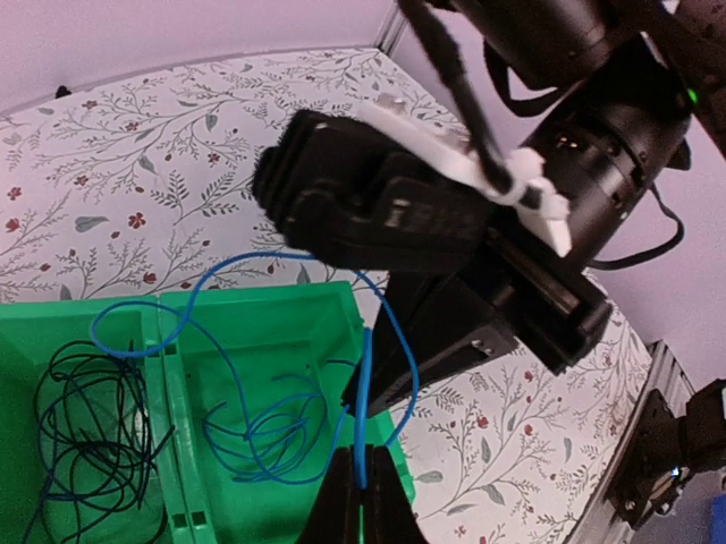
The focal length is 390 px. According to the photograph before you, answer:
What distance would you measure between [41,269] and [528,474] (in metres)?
0.463

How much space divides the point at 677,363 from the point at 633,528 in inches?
12.61

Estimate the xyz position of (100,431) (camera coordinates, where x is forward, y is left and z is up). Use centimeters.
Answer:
(20.6, 17.6, -11.2)

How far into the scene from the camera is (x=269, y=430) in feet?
0.830

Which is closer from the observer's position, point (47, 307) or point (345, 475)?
point (345, 475)

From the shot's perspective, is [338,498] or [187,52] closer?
[338,498]

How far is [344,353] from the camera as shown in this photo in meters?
0.243

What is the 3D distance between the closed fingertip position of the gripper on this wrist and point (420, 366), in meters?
0.055

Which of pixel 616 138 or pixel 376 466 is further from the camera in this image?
pixel 616 138

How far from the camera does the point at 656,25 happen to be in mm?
95

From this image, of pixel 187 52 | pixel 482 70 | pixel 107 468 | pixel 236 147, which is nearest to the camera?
pixel 107 468

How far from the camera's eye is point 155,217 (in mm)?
309

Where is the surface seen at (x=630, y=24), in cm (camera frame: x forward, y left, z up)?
(10.2, -10.3, 9.2)

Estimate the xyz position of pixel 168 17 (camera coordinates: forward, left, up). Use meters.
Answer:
(0.385, 0.246, 0.321)

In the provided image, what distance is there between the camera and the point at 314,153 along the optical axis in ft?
0.225

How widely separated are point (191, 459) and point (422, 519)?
18.9 cm

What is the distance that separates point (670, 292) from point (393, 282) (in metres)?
0.560

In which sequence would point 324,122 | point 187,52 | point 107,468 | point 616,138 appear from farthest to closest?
point 187,52, point 107,468, point 616,138, point 324,122

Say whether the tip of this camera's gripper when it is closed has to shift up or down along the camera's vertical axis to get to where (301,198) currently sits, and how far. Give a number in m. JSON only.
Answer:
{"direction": "up", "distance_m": 0.064}

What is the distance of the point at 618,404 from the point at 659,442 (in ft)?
0.248

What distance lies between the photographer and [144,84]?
1.283ft

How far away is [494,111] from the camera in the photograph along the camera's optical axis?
1.905ft

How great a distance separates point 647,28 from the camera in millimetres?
99

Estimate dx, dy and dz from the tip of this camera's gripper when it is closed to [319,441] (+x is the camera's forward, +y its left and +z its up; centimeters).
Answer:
(16.7, 3.0, -7.5)

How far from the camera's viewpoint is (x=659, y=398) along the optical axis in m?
0.404

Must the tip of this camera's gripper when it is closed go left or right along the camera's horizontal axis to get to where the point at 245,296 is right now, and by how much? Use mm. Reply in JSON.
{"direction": "left", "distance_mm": 67}

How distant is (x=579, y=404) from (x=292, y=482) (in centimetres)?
31.6
